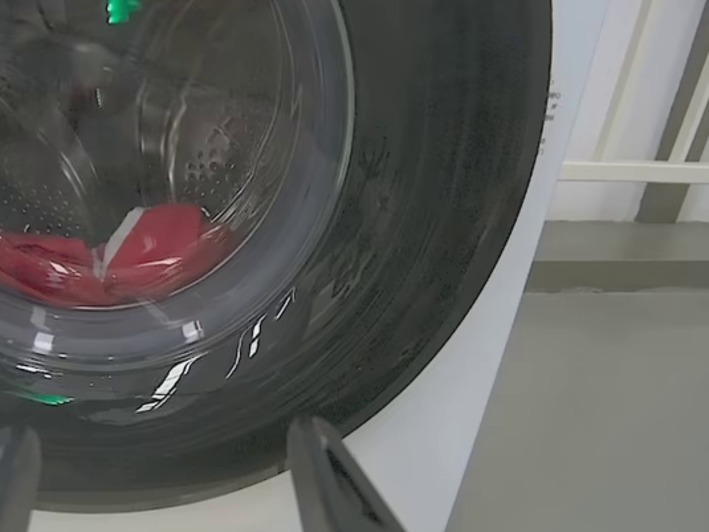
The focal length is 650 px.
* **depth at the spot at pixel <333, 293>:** 40 cm
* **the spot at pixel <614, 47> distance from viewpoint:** 140 cm
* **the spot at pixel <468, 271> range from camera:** 40 cm
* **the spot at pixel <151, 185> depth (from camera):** 43 cm
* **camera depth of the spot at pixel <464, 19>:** 35 cm
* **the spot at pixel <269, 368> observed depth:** 40 cm
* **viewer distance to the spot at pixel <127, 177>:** 42 cm
